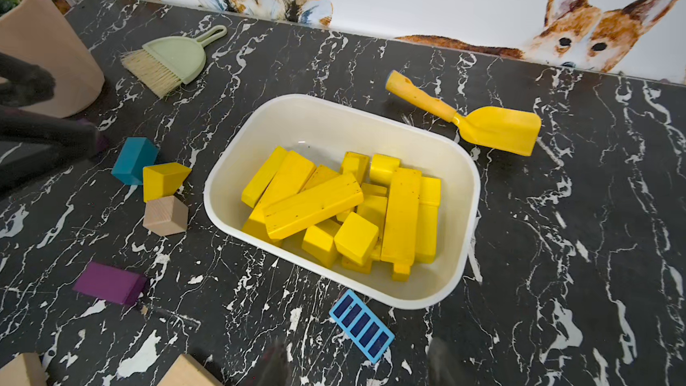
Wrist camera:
does the white tub at (317, 118) fall within 0.2 m of gripper tips
nope
Looking down from my wrist, is the teal block at (133, 161) off to my left?
yep
Would a 0.2 m advance of the TCP along its approach vector fall short of the teal block at (133, 161)?
yep
I'm aiming for the tan cube at (165, 216): left or right from here?
left
How far away along the pointing direction is the tan cube at (165, 216) from the gripper fingertips in metres? Number only.
0.182
